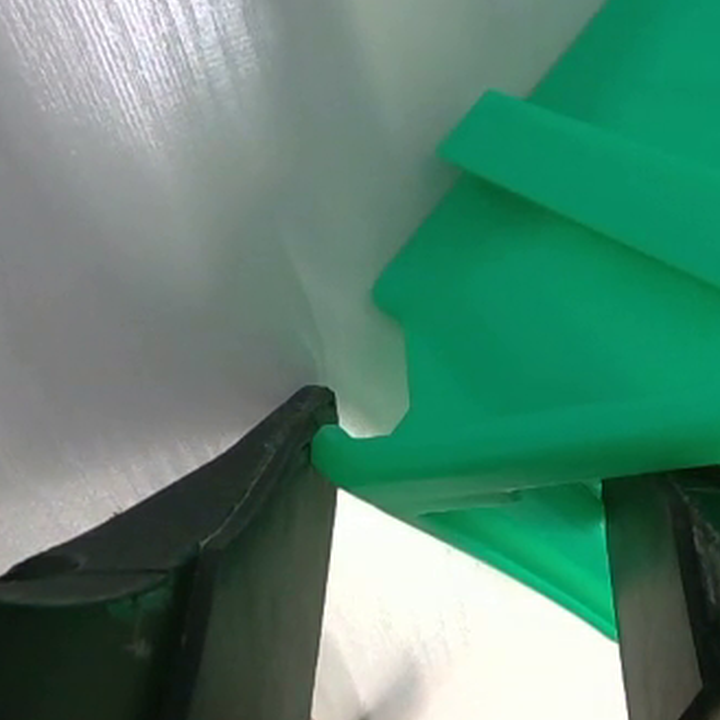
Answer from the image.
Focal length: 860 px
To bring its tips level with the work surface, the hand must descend nineteen millimetres.
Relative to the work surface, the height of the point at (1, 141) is zero millimetres.
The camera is one hundred thirteen millimetres above the work surface.
